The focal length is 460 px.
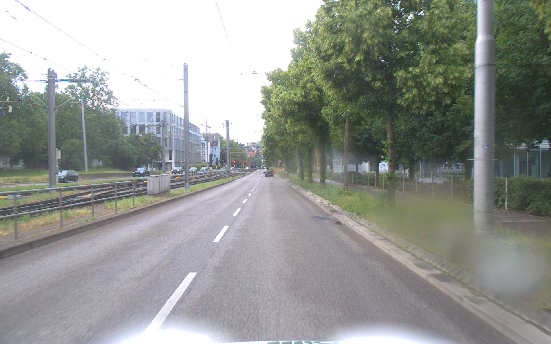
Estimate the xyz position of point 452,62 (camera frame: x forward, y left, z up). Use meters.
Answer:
(12.84, -4.79, 2.83)

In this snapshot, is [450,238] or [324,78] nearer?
[450,238]

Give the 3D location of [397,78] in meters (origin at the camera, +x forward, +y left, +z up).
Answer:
(13.52, -3.42, 2.54)

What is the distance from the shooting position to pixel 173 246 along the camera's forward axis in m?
9.40

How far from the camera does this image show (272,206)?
1938 cm

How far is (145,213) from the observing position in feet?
53.3

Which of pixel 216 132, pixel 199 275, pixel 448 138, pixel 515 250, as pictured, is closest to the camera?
pixel 199 275

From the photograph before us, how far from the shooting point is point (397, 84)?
13.3 m

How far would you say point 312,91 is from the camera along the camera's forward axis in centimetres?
3019

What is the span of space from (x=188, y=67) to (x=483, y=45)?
77.4 ft

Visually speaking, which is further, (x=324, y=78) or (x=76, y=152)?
(x=76, y=152)

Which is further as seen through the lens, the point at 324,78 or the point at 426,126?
the point at 426,126

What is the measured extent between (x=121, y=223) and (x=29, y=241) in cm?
427

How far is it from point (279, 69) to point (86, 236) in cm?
2474

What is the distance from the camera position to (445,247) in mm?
8083

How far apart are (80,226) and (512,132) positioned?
12548 mm

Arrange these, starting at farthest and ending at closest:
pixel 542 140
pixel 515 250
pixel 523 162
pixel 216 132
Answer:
pixel 216 132, pixel 523 162, pixel 542 140, pixel 515 250

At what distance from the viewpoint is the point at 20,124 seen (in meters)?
63.2

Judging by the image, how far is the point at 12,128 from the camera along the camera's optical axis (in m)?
58.3

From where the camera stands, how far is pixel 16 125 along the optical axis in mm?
58214

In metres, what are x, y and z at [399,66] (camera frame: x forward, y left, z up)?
(13.44, -3.48, 2.85)

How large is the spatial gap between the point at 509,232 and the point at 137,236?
810 centimetres

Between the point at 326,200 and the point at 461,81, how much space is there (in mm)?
9581
